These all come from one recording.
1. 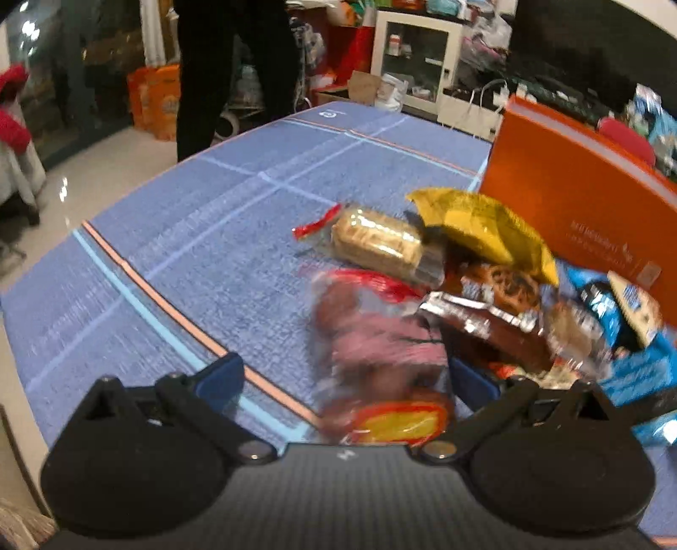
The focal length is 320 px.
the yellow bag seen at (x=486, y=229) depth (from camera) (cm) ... 18.6
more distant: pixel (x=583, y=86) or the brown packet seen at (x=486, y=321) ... pixel (x=583, y=86)
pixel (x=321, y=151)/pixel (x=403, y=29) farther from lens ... pixel (x=403, y=29)
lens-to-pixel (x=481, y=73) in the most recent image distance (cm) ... 122.2
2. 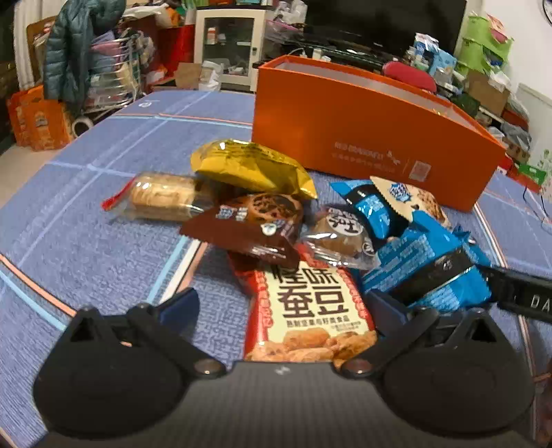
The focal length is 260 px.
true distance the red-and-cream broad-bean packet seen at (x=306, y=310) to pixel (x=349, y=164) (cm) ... 18.4
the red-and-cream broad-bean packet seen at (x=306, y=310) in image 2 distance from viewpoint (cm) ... 12.2
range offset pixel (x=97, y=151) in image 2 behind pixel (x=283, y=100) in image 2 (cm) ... 4.3
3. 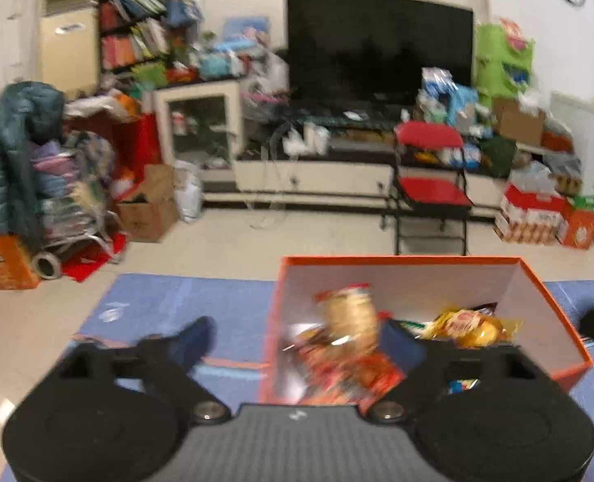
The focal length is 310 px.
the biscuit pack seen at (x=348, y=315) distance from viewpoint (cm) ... 25.5
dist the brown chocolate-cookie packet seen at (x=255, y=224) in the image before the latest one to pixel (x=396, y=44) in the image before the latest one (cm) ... 176.1
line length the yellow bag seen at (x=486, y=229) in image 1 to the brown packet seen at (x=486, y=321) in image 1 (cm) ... 7.3
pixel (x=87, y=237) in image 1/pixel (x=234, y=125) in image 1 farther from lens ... pixel (x=234, y=125) in image 1
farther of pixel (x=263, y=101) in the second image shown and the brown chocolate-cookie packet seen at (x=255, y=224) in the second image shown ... pixel (x=263, y=101) in the second image shown
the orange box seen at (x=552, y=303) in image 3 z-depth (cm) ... 22.9
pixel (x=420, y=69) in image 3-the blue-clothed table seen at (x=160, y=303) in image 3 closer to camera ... blue-clothed table seen at (x=160, y=303) in image 3
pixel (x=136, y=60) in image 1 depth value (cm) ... 131.8
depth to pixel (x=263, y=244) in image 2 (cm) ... 14.0
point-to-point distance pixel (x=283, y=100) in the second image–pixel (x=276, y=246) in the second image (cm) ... 15.6
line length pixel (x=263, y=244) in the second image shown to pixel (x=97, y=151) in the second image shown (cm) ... 29.4
